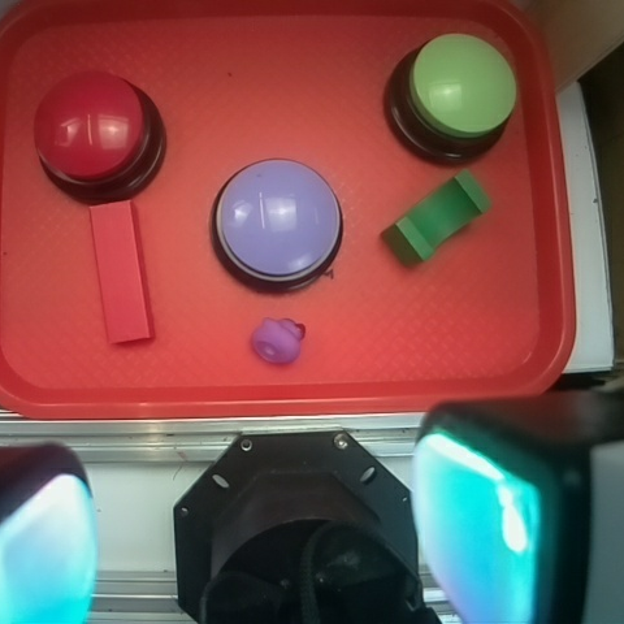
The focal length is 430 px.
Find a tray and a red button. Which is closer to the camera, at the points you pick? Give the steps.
Tray: at (251, 81), depth ≈ 32.0 cm
Red button: at (90, 124), depth ≈ 27.5 cm
Depths: 27.5 < 32.0
Closer: red button
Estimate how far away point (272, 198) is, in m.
0.281
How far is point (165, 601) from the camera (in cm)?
29.5
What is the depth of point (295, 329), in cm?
28.9
